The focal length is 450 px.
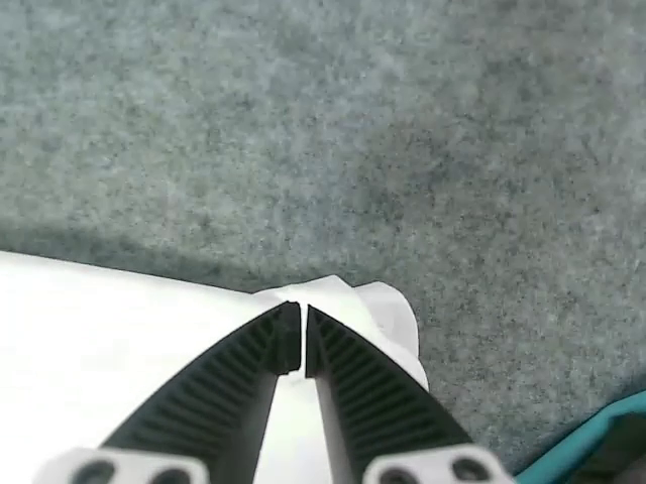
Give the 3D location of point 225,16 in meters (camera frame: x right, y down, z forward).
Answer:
(-0.035, -0.074, 0.149)

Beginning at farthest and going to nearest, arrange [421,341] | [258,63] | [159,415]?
[421,341] > [258,63] > [159,415]

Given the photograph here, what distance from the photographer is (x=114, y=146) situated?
0.499ft

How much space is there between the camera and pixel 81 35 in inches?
5.71

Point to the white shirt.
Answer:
[122,323]

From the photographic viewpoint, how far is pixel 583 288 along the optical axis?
0.18 m

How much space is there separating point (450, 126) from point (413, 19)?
1.50 inches

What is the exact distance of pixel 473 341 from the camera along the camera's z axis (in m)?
0.18

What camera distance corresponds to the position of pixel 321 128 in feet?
0.52

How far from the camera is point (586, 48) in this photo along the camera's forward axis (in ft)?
0.54

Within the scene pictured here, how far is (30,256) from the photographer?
0.496ft

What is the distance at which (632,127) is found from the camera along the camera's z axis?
171 millimetres

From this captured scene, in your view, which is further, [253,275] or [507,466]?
[507,466]

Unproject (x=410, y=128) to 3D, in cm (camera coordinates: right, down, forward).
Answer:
(2.7, -4.1, 16.2)

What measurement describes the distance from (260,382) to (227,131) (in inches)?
3.54

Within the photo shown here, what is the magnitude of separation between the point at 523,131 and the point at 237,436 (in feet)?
0.46

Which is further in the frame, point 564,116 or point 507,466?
point 507,466

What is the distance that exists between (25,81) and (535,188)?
17.9cm
